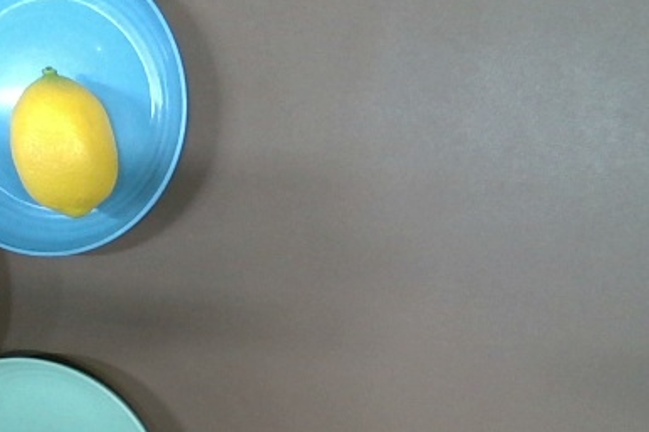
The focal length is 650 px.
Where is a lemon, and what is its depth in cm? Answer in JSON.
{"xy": [64, 150], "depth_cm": 38.0}
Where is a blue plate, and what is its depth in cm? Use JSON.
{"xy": [22, 7], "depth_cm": 42.4}
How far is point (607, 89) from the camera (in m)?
0.387
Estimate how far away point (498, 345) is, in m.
0.426
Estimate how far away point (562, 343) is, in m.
0.419
